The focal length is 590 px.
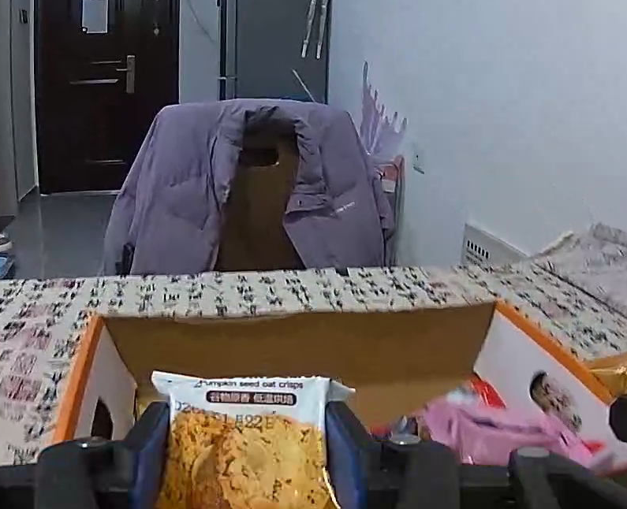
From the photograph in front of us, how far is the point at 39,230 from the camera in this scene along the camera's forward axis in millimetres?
3463

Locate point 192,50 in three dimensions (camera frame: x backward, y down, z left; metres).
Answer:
(-4.479, -1.646, 0.941)

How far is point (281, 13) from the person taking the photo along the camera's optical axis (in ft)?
9.676

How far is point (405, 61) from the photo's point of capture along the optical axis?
2111 millimetres

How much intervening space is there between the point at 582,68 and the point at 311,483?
4.242ft

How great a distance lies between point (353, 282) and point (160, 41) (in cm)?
425.9

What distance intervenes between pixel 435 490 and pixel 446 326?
0.402 meters

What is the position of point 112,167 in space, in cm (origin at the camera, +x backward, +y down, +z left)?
(-454.8, -71.6, 161.4)

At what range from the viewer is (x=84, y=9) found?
4140 mm

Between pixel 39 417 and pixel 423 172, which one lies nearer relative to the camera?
pixel 39 417

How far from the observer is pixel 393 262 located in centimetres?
229.2

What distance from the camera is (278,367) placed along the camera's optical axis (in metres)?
0.456

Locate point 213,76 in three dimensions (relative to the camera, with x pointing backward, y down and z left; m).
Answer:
(-4.596, -1.449, 0.791)

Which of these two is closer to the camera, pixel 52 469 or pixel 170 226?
pixel 52 469

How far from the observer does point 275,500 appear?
0.380ft

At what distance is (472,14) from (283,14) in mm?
1594

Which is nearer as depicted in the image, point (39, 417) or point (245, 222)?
point (39, 417)

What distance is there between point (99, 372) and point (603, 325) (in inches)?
21.12

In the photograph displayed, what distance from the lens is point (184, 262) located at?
121.8cm

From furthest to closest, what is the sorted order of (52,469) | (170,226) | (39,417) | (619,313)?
(170,226) > (619,313) > (39,417) > (52,469)

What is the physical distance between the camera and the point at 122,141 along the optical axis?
14.812ft

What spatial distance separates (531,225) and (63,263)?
2384 mm

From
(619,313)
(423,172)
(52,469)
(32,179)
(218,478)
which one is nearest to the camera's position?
(52,469)
